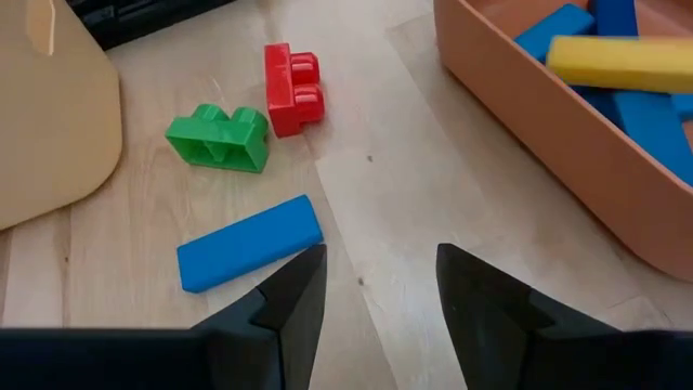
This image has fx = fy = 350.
Question: If this image were shown on a transparent display and viewed from its back, is the yellow bar to the left or right of the green block near <218, 141>?
Answer: left

Question: For someone behind the camera facing the same way, is the green block near <218, 141> on their left-hand side?
Answer: yes

Question: Shove the yellow bar away from the red block near <292, 69>: does it go left or right in this picture?
Answer: right

Question: If the red block near <292, 69> switched sides relative to the gripper, would it end up on the camera's right?
Answer: yes

